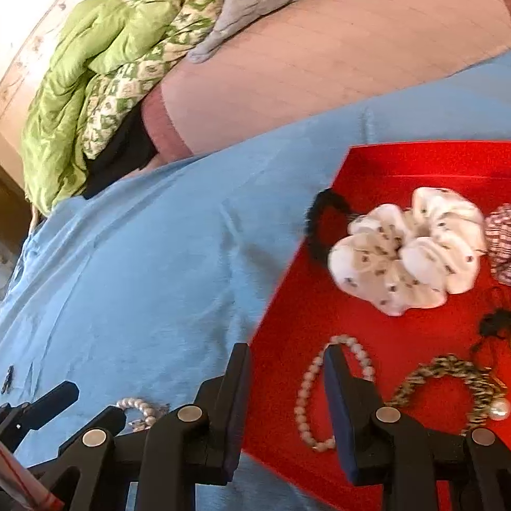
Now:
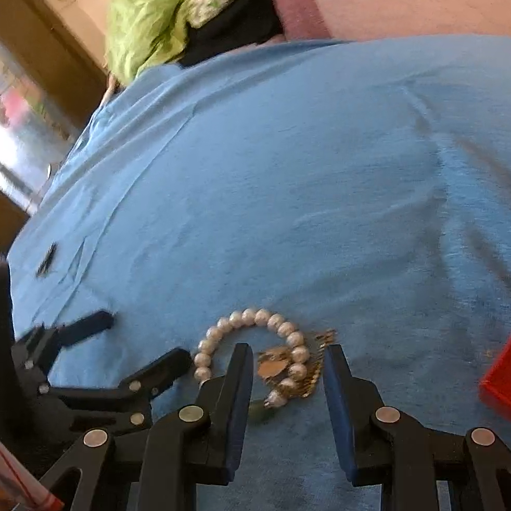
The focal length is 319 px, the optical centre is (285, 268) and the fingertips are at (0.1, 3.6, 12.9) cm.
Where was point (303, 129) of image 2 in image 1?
[158, 257]
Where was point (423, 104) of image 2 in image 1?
[231, 220]
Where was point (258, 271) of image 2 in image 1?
[132, 371]
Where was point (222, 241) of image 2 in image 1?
[113, 352]
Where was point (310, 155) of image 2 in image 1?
[161, 280]
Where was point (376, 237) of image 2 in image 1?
[192, 337]
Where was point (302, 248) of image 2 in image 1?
[154, 351]
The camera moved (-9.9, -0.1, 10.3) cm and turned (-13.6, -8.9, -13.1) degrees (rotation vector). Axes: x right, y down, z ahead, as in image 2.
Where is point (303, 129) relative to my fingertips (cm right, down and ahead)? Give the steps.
In image 1: (158, 257)
Lens distortion: too large to triangulate
Depth ~ 27.6 cm
Right of the camera ~ 1.7 cm
Down from the camera ~ -13.0 cm
From the fingertips = (right, down, depth) - fingertips = (1.7, -13.0, 27.6) - (0.1, 3.6, 12.9) = (1.6, -16.6, 14.7) cm
Would the fingertips close on that exact spot? no
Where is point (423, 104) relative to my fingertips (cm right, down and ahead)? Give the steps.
In image 1: (231, 220)
Lens distortion: too large to triangulate
Depth ~ 22.8 cm
Right of the camera ~ 11.8 cm
Down from the camera ~ -14.1 cm
From the fingertips = (right, down, depth) - fingertips = (11.8, -14.1, 22.8) - (0.1, 3.6, 12.9) = (11.7, -17.7, 9.9) cm
Would the fingertips close on that exact spot? no
